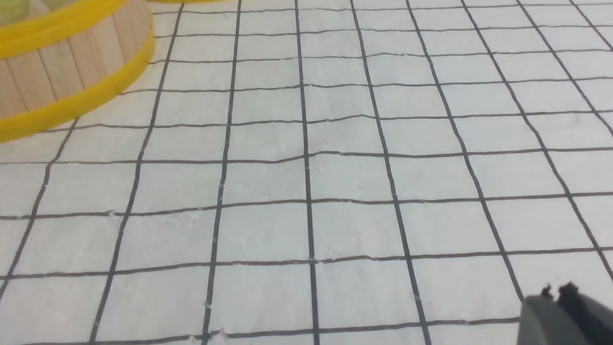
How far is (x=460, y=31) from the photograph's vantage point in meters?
0.454

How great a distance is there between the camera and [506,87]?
393 millimetres

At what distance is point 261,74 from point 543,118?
0.637 ft

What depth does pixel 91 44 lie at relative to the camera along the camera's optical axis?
366 millimetres

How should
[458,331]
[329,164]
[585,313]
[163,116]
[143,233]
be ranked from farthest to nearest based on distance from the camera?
[163,116], [329,164], [143,233], [458,331], [585,313]

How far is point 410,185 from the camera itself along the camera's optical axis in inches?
12.55

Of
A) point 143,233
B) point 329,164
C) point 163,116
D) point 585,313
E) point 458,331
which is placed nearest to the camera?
point 585,313

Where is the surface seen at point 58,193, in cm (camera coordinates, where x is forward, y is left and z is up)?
(32.1, 13.6, -1.2)

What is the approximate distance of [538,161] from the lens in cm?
33.2

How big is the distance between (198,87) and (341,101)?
0.327ft

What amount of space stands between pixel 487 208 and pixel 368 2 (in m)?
0.258

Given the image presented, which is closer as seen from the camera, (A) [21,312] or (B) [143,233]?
(A) [21,312]

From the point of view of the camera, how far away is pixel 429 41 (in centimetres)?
44.4

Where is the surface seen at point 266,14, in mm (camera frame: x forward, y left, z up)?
(485, 33, 131)

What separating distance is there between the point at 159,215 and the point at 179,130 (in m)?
0.076

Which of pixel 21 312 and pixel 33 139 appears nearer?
pixel 21 312

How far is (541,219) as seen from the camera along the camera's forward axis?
0.971 feet

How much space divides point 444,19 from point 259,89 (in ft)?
0.579

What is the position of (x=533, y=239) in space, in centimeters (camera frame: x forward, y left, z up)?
(28.6, -11.6, -3.4)

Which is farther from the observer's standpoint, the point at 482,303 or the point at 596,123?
the point at 596,123

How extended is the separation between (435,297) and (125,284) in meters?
0.146

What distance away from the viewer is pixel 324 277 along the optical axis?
0.889 ft

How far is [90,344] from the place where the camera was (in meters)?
0.248
